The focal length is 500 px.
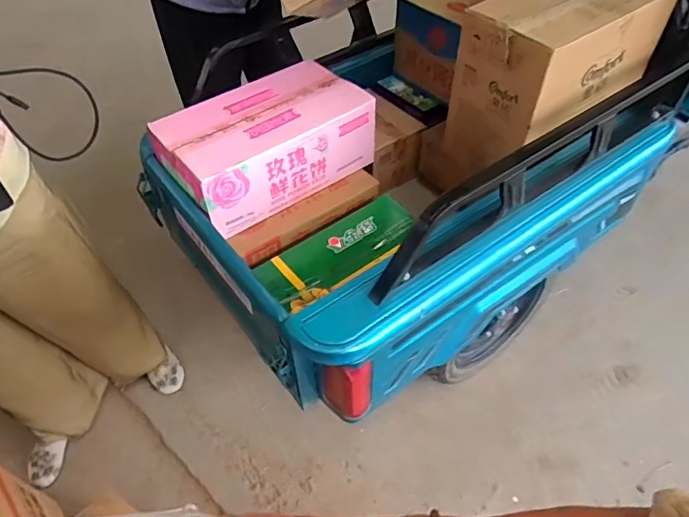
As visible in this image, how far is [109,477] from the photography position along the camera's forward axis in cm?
128.4

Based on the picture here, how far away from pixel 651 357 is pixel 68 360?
5.265 feet

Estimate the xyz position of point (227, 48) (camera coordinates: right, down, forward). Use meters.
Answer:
(-0.304, -0.548, 1.286)

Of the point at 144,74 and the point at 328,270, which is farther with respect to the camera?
the point at 144,74

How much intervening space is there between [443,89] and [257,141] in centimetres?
62.2

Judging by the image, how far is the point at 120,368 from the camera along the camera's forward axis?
4.416 feet

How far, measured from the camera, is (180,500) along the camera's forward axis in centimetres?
123.7

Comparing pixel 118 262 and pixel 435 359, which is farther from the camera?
pixel 118 262

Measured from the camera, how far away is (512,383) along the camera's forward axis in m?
1.415

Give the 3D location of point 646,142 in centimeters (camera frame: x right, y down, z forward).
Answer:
(68.2, -26.3, 114.9)

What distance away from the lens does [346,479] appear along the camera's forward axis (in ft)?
4.140

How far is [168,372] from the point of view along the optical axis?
1.430 meters

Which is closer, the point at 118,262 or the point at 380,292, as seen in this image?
the point at 380,292

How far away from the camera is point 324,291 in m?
1.037

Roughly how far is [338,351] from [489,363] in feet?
2.554

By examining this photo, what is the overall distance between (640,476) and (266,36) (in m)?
1.484

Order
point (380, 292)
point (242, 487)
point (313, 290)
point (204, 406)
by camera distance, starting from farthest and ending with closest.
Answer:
point (204, 406), point (242, 487), point (313, 290), point (380, 292)

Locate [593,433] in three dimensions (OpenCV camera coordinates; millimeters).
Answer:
(647, 454, 1314)

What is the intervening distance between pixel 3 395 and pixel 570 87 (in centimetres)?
141.8

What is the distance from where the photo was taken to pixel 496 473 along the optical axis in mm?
1266

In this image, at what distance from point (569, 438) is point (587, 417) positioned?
8.5 cm

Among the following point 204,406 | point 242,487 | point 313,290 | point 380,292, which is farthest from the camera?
point 204,406

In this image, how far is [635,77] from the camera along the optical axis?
115.2cm
